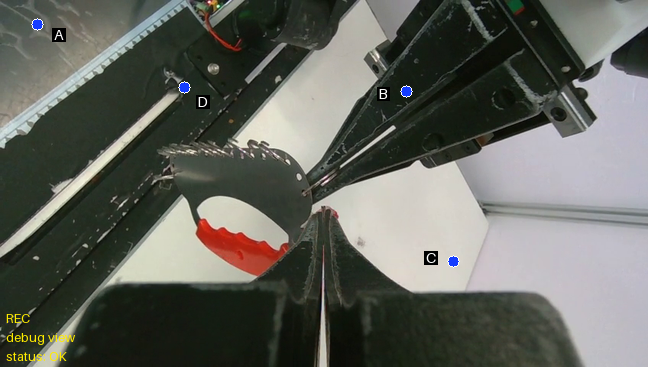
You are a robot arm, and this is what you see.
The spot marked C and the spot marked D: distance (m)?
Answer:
0.710 m.
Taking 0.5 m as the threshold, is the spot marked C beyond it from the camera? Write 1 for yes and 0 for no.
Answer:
1
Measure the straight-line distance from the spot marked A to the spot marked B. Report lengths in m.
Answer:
0.369 m.
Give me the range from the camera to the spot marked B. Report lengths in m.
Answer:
0.136 m.
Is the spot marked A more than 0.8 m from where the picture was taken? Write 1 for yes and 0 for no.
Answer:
0
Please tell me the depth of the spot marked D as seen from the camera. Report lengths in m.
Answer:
0.397 m.
